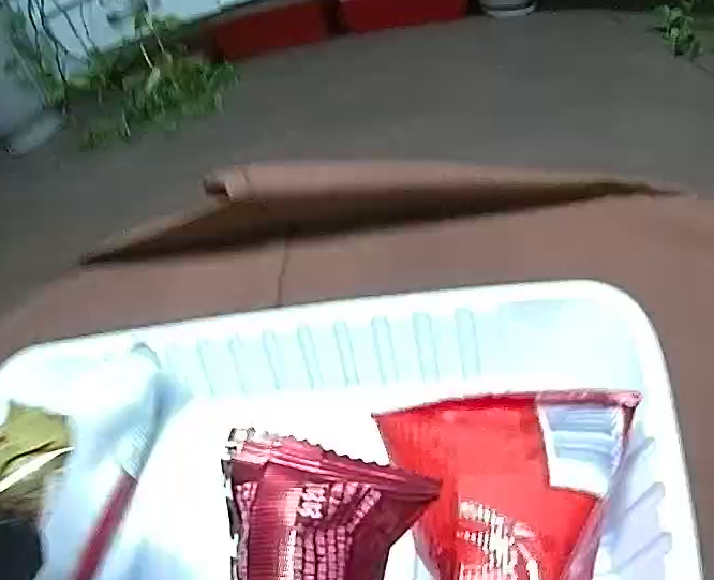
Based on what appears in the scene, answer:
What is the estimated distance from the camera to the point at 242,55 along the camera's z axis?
5.955 feet

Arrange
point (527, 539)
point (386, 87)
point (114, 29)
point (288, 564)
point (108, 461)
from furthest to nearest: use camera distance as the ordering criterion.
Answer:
point (114, 29) > point (386, 87) > point (108, 461) > point (527, 539) > point (288, 564)

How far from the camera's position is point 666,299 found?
0.778 feet

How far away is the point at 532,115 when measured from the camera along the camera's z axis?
48.74 inches

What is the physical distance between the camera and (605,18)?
152.9 cm

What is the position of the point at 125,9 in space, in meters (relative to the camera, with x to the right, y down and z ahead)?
(-0.598, -0.809, 1.630)

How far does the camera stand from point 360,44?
5.583 feet

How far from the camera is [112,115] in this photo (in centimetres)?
177.5

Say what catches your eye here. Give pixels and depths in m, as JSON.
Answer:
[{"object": "bright red packet", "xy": [509, 562], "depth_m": 0.127}, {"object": "tray", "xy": [653, 371], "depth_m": 0.187}, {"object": "dark red snack packet", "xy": [303, 562], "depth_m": 0.103}]

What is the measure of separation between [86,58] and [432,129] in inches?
42.96

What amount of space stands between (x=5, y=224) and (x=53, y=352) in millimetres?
1548

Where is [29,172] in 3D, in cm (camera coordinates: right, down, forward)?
(-95.0, -39.5, 177.7)

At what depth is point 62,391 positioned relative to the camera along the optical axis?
247 mm

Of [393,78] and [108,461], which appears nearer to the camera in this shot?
[108,461]

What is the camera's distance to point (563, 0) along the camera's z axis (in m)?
1.614

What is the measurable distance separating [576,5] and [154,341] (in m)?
1.715

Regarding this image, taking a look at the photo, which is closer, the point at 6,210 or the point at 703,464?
the point at 703,464

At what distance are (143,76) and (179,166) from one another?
479mm
